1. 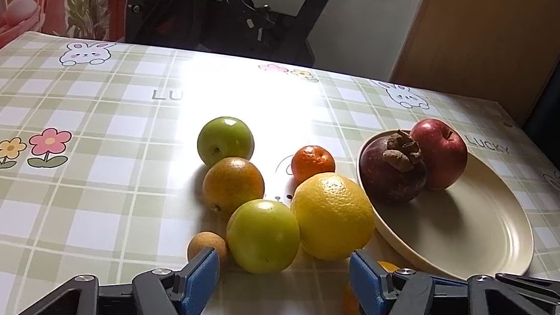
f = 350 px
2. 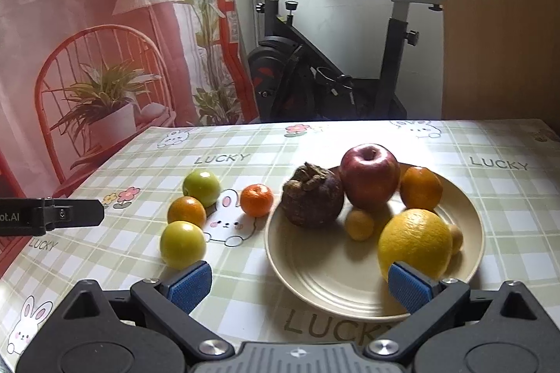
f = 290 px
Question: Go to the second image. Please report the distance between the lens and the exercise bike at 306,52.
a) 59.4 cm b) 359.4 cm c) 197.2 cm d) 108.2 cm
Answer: d

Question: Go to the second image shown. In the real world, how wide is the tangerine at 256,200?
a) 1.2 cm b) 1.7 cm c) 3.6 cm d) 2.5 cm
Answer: c

